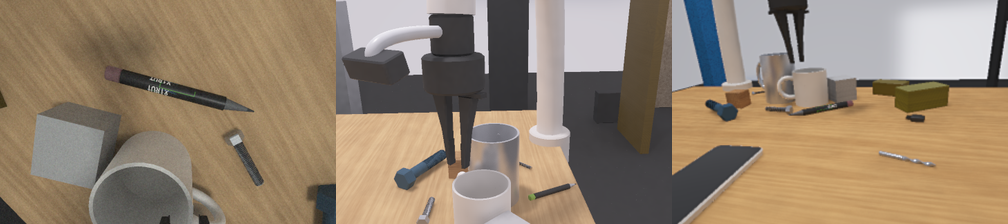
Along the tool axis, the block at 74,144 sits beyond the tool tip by 4.7 cm.
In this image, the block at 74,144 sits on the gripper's left.
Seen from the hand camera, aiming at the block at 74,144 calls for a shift up.
